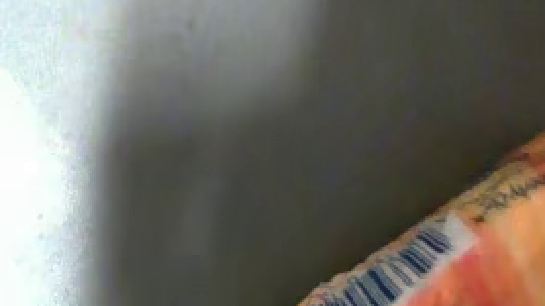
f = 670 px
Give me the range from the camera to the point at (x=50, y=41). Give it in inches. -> roughly 4.6 inches
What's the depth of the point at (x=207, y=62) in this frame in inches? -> roughly 4.8 inches
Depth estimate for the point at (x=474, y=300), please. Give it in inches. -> roughly 3.4 inches
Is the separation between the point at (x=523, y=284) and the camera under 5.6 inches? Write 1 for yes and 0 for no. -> 1
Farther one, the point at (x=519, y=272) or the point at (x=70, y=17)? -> the point at (x=70, y=17)
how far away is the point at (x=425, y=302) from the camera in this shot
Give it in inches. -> roughly 3.3 inches
